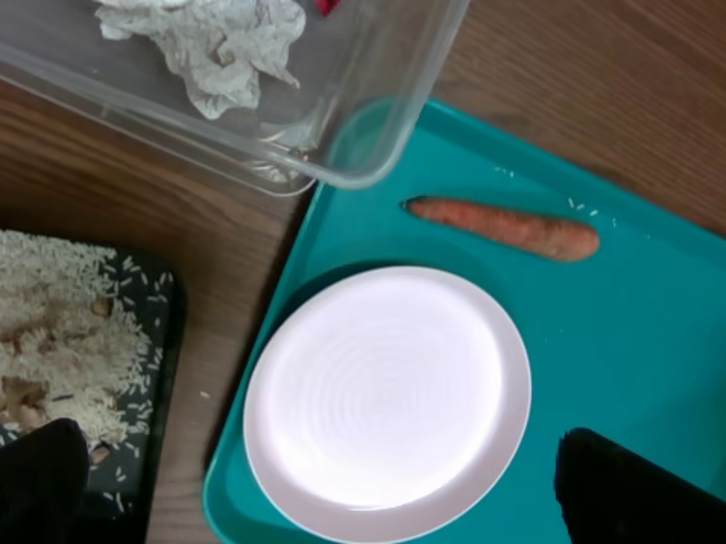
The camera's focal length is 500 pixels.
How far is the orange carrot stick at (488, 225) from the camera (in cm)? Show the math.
Real size ≈ 12.4 cm
Edges: (405, 208), (597, 247)
Apparent size = √((597 − 405)² + (247 − 208)²) = 196 px
Distance = focal length × real size ÷ apparent size = 500 × 12.4 ÷ 196 = 31.6 cm
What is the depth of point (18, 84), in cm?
24.7
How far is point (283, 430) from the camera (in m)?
0.307
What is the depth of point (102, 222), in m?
0.270
